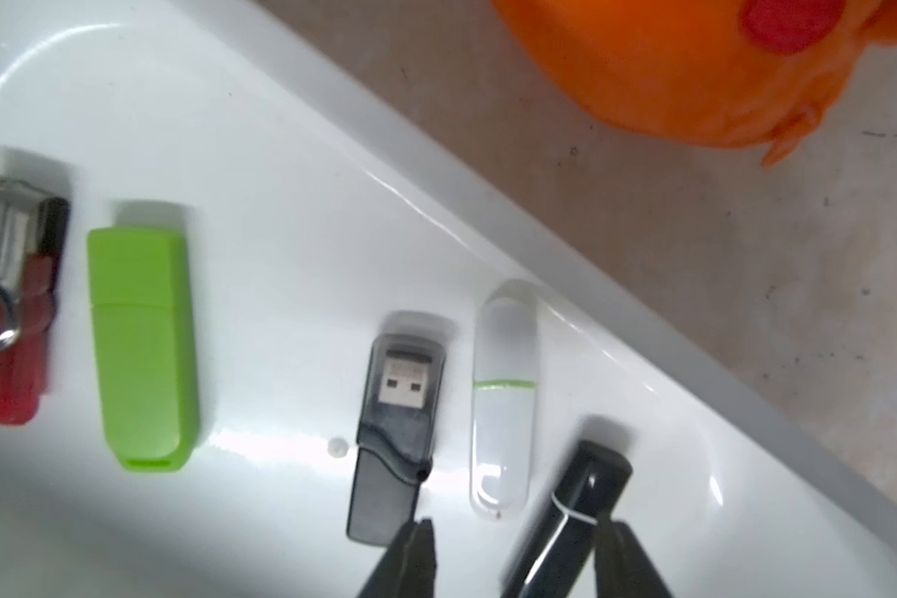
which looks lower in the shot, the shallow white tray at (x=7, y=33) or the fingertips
In the shot, the fingertips appear lower than the shallow white tray at (x=7, y=33).

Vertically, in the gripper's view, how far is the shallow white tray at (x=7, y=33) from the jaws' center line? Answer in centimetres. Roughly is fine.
Around 8 centimetres up, I think.

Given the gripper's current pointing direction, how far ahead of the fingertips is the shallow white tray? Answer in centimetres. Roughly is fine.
6 centimetres.

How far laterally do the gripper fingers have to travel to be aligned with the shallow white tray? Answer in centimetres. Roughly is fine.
About 11 centimetres left.

